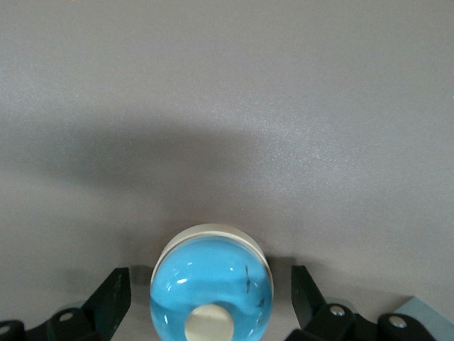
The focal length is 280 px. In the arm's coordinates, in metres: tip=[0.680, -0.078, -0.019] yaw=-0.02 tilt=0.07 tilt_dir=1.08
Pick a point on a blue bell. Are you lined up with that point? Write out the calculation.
Blue bell: pixel (211, 290)
Where the gripper would land: (210, 271)
Error right in the image ~ 0.003 m
Error up in the image ~ 0.011 m (measured parallel to the ground, though from here the point appears below the landing spot)
Image right, in the arm's axes = (cos(yaw), sin(yaw)) = (cos(-0.02), sin(-0.02)) = (1.000, -0.020)
Image up, in the arm's axes = (-sin(yaw), cos(yaw)) = (0.020, 1.000)
Move = error right * image right + error up * image up = 0.003 * (1.000, -0.020) + 0.011 * (0.020, 1.000) = (0.003, 0.011) m
Goal = tip + move = (0.680, -0.078) + (0.003, 0.011) = (0.683, -0.067) m
Distance to move = sqrt(0.003**2 + 0.011**2) = 0.011 m
Lined up (within 0.02 m)? 0.011 < 0.02, so yes
